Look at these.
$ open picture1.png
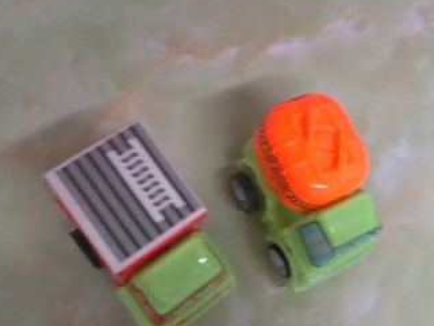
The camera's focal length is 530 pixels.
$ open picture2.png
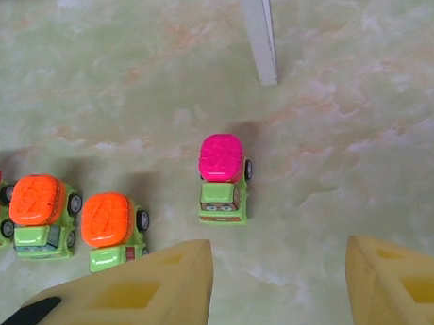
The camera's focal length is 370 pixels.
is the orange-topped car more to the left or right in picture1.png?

right

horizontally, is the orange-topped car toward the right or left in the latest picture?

left

